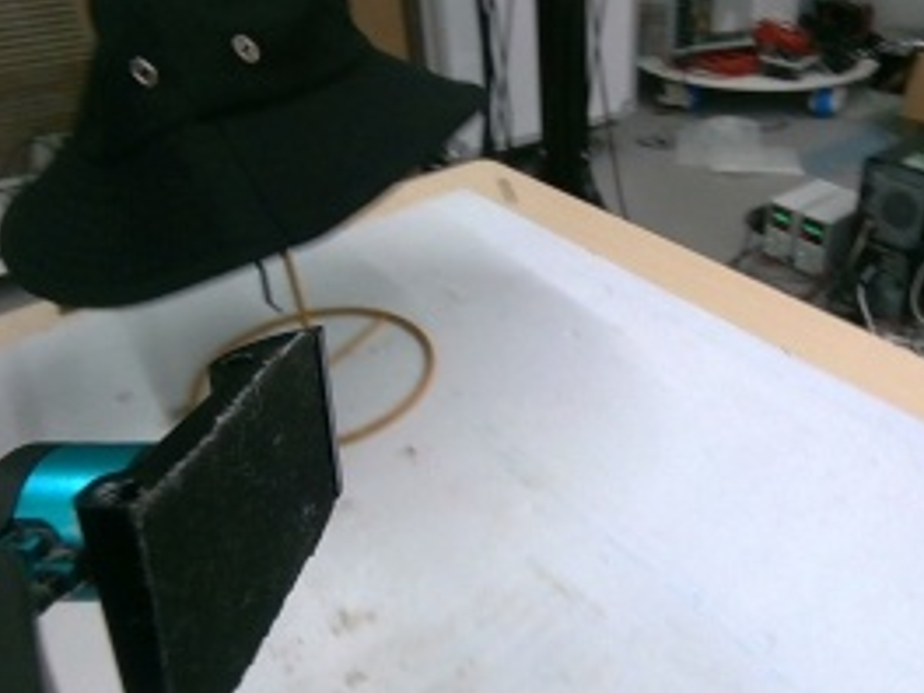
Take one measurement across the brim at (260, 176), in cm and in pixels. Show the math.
Actual size: about 22.7 cm
Opposite edges: (0, 247), (462, 122)
Apparent size = sqrt((462 - 0)^2 + (247 - 122)^2) = 479 px
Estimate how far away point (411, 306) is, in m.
0.587
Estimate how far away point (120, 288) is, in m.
0.317
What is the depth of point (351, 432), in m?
0.465
